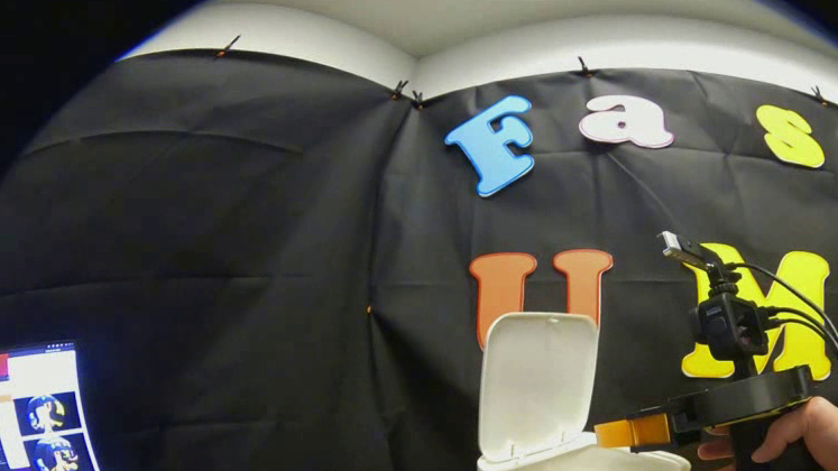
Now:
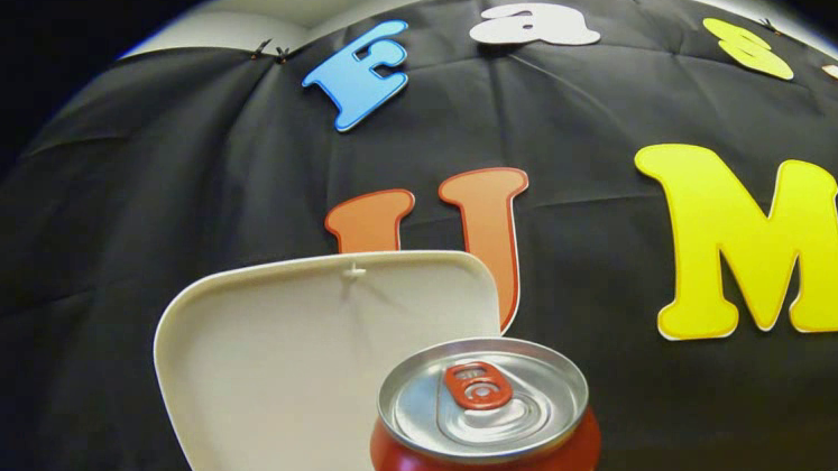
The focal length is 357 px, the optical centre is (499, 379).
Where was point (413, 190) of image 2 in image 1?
[536, 256]
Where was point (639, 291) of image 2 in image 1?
[673, 343]
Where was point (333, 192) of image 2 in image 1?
[476, 244]
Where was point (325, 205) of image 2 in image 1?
[470, 254]
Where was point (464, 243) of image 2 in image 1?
[568, 301]
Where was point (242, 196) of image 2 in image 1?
[398, 230]
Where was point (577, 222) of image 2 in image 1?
[639, 295]
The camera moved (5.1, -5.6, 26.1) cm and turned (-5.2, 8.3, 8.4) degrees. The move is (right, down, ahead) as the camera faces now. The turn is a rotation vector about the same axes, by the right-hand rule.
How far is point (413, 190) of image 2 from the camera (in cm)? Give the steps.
In image 1: (536, 256)
Lens distortion: too large to triangulate
Estimated depth: about 44.2 cm
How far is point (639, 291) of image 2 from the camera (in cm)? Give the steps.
In image 1: (673, 343)
Lens distortion: too large to triangulate
Estimated depth: about 41.5 cm
